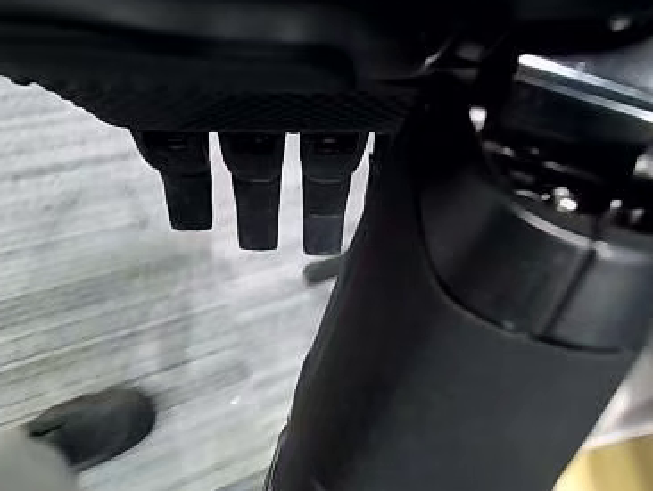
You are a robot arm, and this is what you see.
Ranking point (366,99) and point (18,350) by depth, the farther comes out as point (18,350).
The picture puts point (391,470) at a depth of 7 centimetres.
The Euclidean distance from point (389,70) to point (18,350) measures 54 centimetres.
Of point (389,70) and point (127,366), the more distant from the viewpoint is point (127,366).
